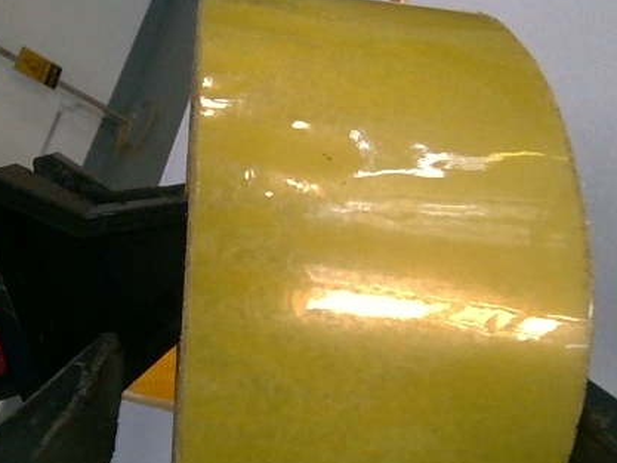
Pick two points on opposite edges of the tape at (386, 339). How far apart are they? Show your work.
Physical size ≈ 4.9 cm
Edge pixels: (187, 276), (589, 298)
Size in pixels = √((589 − 187)² + (298 − 276)²) = 403 px
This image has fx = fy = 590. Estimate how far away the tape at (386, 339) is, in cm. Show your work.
Depth = focal length × physical size / size in pixels = 590 × 4.9 / 403 = 7.2 cm
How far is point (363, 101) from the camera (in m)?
0.077
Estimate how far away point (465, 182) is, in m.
0.074
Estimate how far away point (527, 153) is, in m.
0.076
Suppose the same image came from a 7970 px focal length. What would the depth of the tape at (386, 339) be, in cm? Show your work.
Depth = focal length × physical size / size in pixels = 7970 × 4.9 / 403 = 96.9 cm
